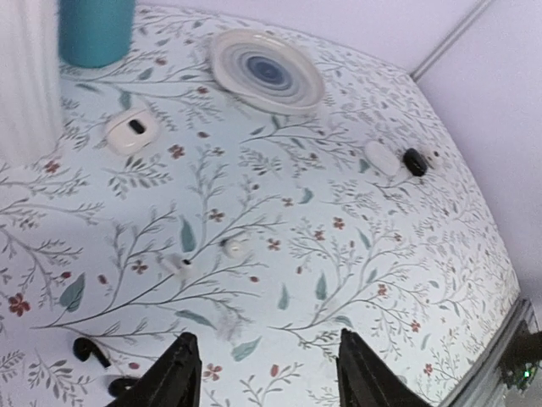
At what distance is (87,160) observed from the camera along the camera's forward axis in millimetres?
235

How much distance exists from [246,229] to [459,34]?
2.725 ft

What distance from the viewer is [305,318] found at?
25.7 cm

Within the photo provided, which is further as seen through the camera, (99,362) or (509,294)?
(509,294)

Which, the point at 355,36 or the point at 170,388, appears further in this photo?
the point at 355,36

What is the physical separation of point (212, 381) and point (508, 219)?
2.541 feet

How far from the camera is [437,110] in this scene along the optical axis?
0.73 meters

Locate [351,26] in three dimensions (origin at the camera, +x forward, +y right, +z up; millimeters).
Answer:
(571, 194, 401)

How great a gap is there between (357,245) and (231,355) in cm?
19.3

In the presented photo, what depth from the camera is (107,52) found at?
276 mm

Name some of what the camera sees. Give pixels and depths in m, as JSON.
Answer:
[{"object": "black knob", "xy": [414, 161], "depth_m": 0.452}, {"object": "white oval pebble", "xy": [380, 158], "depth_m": 0.404}, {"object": "open white earbud case", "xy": [131, 132], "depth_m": 0.243}, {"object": "white round dish", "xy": [267, 72], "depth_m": 0.401}]

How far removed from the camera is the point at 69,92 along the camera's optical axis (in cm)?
25.6

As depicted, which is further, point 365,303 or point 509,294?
point 509,294

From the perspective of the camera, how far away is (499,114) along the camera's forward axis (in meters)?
0.57

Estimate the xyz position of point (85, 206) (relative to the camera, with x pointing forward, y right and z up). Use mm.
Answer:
(217, -158, -6)

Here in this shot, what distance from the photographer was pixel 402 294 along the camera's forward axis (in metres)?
0.32

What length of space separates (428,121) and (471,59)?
0.867ft

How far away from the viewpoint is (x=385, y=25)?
1.912ft
